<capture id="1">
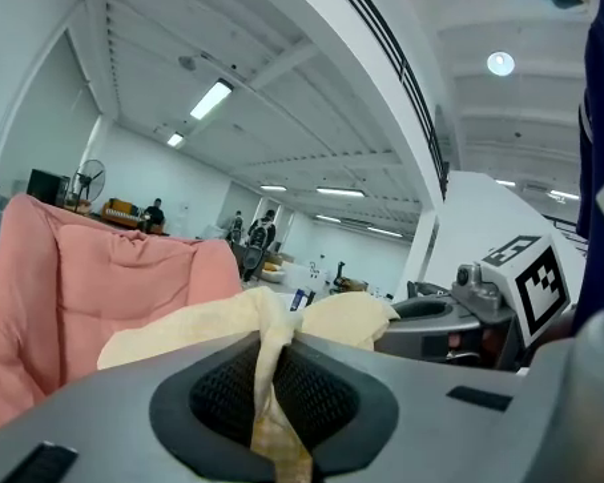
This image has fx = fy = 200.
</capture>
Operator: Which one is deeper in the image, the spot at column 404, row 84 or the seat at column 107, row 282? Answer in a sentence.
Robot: Of the seat at column 107, row 282 and the spot at column 404, row 84, the one sitting further away is the spot at column 404, row 84.
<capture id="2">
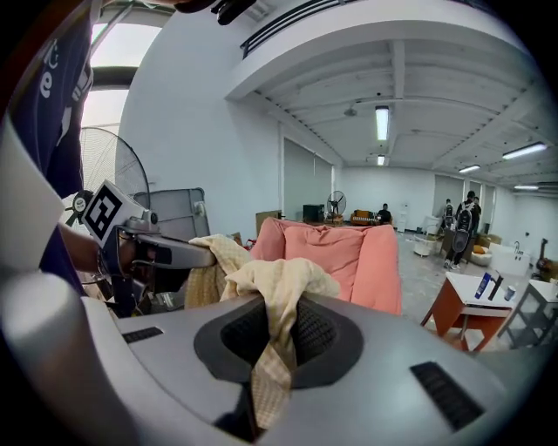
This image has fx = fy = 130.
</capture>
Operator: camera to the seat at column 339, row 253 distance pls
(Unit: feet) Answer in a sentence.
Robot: In camera coordinates, the seat at column 339, row 253 has a depth of 1.8 ft.
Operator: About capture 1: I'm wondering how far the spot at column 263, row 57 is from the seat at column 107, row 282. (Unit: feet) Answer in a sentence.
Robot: The direct distance between the seat at column 107, row 282 and the spot at column 263, row 57 works out to 7.9 ft.
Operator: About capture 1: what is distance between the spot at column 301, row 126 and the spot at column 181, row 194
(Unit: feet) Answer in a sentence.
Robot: A string stretched from the spot at column 301, row 126 to the spot at column 181, row 194 would measure 12.7 ft.
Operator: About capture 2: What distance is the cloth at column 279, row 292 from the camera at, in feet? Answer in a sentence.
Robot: The camera is separated from the cloth at column 279, row 292 by 0.3 ft.
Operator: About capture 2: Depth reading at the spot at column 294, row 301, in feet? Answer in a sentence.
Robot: The spot at column 294, row 301 sits 0.3 ft from the camera.
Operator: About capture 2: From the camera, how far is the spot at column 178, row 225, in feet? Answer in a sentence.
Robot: As far as I can tell, the spot at column 178, row 225 is 3.6 ft from the camera.
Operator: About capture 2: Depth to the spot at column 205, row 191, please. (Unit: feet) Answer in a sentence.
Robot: The range from the camera to the spot at column 205, row 191 is 4.6 ft.
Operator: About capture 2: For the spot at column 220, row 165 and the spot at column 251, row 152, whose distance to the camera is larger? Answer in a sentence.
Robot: Comparing the spot at column 220, row 165 with the spot at column 251, row 152, the object at greater depth is the spot at column 251, row 152.
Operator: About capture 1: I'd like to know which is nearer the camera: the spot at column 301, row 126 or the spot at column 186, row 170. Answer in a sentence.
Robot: Depth-wise, of the spot at column 301, row 126 and the spot at column 186, row 170, the nearer is the spot at column 301, row 126.
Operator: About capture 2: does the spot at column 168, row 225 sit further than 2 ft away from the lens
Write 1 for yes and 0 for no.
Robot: 1
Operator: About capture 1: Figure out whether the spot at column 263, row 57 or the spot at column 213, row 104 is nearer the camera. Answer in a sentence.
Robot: Looking at the spot at column 213, row 104 and the spot at column 263, row 57, what sits nearer the lens is the spot at column 263, row 57.
